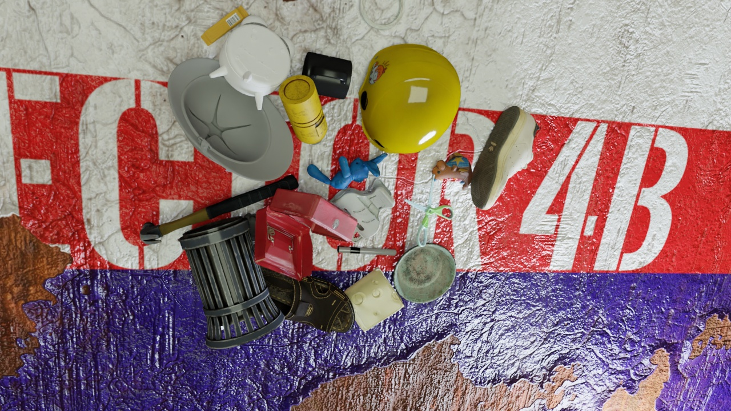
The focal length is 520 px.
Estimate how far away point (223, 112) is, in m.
0.961
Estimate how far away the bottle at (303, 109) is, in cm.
103.8
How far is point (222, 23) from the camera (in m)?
0.992
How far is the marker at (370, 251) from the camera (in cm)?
122.4
